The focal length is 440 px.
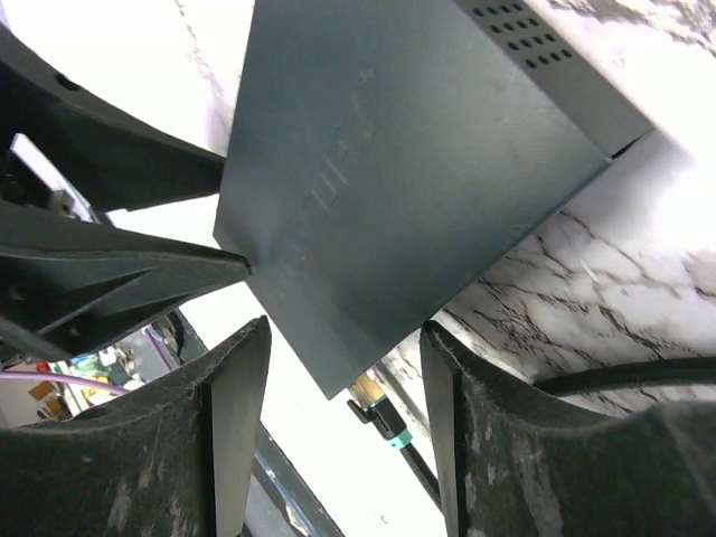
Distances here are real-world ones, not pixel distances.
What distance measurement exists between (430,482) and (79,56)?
1.249ft

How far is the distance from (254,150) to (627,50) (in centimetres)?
11.2

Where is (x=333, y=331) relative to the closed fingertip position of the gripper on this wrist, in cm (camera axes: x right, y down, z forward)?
(-0.5, 0.3, 1.6)

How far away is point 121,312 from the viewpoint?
0.592 ft

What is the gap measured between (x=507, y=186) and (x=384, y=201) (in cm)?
3.6

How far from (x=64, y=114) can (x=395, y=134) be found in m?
0.146

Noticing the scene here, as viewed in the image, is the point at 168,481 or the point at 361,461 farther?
the point at 361,461

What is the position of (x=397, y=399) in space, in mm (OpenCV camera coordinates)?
(17, 60, 204)

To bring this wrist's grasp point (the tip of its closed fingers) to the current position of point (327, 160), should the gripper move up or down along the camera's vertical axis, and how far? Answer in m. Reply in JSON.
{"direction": "up", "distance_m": 0.051}

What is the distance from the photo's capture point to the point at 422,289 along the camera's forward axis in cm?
12.0

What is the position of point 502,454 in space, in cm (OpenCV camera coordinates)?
(2.0, 2.6, 6.1)

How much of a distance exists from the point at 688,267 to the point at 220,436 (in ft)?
0.358

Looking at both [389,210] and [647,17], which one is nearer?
[647,17]

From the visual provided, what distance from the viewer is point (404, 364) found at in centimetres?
18.9

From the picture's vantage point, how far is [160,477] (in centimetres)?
6.9

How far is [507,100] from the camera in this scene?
81 millimetres

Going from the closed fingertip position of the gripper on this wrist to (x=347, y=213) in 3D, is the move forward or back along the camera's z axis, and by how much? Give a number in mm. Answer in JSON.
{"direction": "back", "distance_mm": 20}

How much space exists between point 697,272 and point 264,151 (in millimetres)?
126

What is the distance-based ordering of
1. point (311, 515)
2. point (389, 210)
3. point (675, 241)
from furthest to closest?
1. point (311, 515)
2. point (389, 210)
3. point (675, 241)

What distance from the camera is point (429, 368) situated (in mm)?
127

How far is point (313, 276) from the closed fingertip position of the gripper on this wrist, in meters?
0.023

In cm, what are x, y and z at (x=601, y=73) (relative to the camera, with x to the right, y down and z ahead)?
(5.0, -4.2, 9.1)

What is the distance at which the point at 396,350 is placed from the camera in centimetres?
18.9

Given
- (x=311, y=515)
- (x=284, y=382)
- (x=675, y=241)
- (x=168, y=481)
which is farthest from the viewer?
(x=311, y=515)

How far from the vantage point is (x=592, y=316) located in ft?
0.380

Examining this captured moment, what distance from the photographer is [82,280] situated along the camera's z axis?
158mm

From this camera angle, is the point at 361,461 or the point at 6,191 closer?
the point at 6,191
